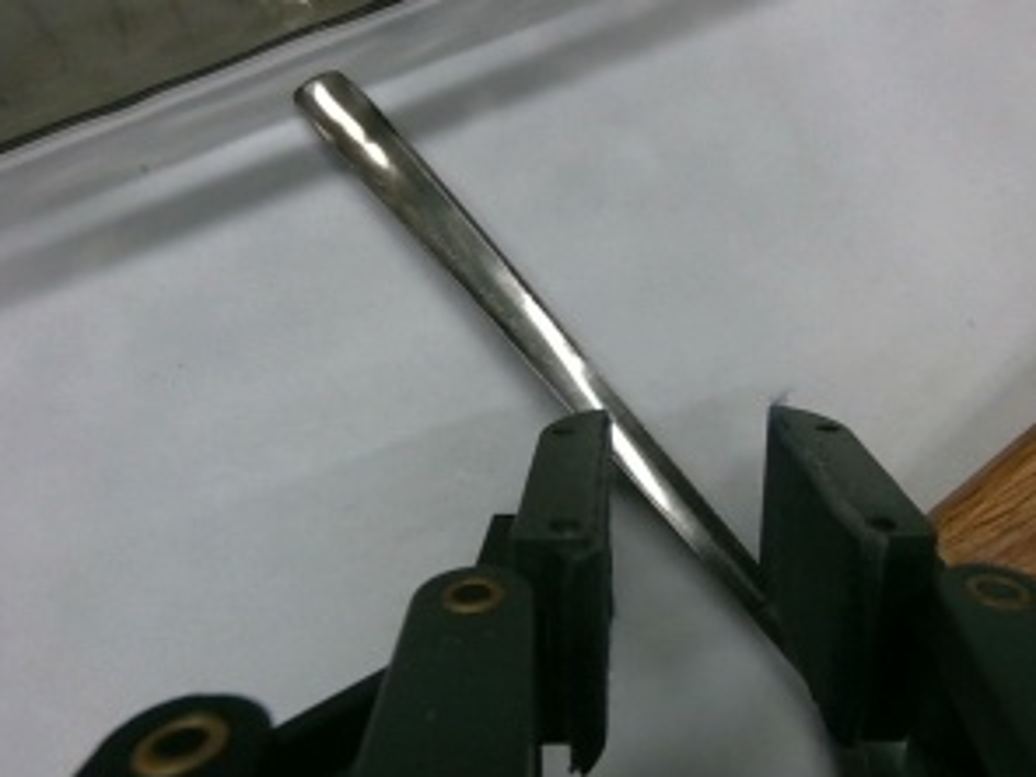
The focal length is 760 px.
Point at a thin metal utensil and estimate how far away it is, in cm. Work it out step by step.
Position in the image: (351, 124)
Edge pixels: (313, 81), (760, 582)
Apparent size = √((760 - 313)² + (582 - 81)²) = 671 px
True size ≈ 10.8 cm
Distance from the camera = focal length · true size / apparent size = 760 · 10.8 / 671 = 12.2 cm
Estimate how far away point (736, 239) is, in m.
0.122
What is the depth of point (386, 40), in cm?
12.8
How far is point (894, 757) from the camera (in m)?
0.085
